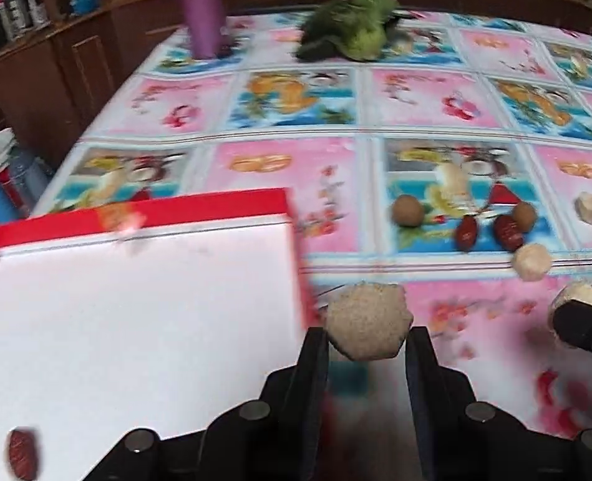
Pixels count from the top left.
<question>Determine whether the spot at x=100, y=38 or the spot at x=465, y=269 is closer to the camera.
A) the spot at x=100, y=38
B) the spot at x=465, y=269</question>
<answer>B) the spot at x=465, y=269</answer>
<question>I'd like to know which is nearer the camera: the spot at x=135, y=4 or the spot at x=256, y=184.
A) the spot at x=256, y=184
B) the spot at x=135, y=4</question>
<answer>A) the spot at x=256, y=184</answer>
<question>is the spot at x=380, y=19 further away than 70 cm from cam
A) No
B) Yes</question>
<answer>A) No</answer>
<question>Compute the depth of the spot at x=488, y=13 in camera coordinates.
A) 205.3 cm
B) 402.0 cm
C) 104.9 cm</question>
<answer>C) 104.9 cm</answer>
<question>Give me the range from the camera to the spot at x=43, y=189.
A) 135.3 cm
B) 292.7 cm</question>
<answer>A) 135.3 cm</answer>
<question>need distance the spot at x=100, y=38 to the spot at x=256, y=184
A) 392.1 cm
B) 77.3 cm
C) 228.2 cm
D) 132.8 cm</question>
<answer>D) 132.8 cm</answer>
